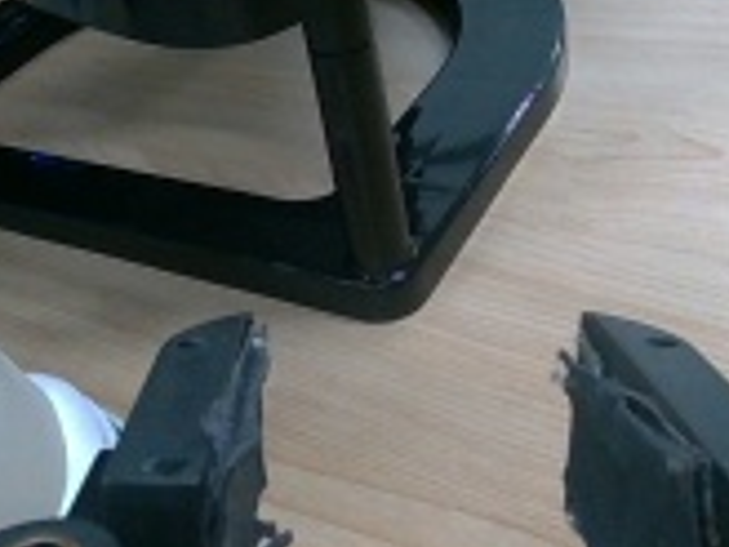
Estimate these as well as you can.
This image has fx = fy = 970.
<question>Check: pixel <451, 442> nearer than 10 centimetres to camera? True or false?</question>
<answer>False.</answer>
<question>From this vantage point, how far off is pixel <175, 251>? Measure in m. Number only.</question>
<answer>0.284</answer>
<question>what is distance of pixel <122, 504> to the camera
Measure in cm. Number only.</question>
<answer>7.4</answer>
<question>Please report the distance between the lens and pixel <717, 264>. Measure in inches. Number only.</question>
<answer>10.1</answer>
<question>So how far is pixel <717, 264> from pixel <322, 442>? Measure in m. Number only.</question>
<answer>0.115</answer>
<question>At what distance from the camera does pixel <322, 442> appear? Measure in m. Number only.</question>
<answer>0.230</answer>
